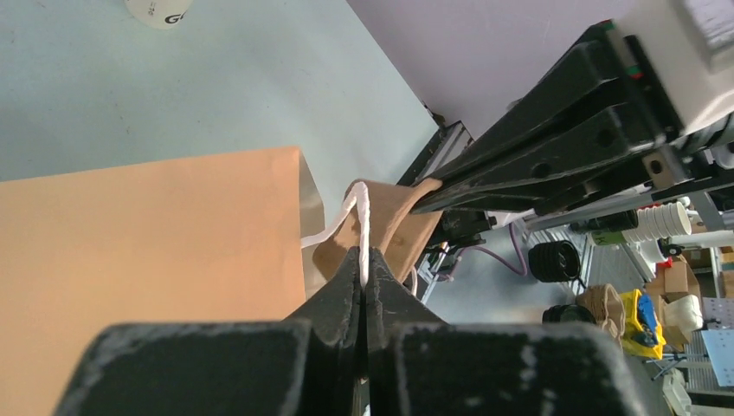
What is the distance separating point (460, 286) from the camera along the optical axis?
0.676m

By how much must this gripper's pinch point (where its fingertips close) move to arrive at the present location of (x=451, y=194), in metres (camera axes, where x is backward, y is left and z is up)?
(-0.063, -0.049, 0.026)

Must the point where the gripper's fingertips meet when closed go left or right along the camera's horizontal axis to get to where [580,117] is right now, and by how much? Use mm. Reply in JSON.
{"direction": "right", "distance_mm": 101}

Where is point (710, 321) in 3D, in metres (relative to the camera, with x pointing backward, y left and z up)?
(-2.936, -2.716, -0.894)

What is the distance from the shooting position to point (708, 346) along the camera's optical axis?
2778mm

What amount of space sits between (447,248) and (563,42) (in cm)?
40.0

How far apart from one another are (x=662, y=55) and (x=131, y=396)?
20.0 centimetres

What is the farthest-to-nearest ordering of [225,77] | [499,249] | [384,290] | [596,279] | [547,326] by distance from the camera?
[596,279] → [499,249] → [225,77] → [384,290] → [547,326]

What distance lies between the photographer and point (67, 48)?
385 millimetres

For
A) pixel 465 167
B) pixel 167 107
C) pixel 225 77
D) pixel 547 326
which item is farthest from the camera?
pixel 225 77

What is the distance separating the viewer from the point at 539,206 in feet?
0.751

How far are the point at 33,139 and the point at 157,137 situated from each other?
0.105 meters

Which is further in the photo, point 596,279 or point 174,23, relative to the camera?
point 596,279

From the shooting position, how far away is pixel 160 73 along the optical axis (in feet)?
1.441

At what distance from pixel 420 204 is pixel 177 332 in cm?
19.8

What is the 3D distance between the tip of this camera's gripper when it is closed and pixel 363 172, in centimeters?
46.2

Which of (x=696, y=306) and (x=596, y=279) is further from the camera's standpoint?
(x=696, y=306)

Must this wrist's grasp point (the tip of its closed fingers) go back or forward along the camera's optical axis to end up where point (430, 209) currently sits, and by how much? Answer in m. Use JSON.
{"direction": "forward", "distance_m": 0.078}

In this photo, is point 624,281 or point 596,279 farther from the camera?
point 624,281

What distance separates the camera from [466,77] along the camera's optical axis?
2.467 feet

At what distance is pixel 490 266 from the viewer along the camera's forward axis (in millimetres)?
749

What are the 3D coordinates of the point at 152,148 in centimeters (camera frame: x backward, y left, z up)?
(-41.1, 24.0, 6.8)

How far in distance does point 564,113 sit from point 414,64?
669 mm

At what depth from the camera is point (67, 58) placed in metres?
0.383

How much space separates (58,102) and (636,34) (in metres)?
0.475

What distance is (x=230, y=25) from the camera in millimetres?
518

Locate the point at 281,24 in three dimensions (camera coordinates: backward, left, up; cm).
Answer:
(-57.8, 13.6, 28.9)
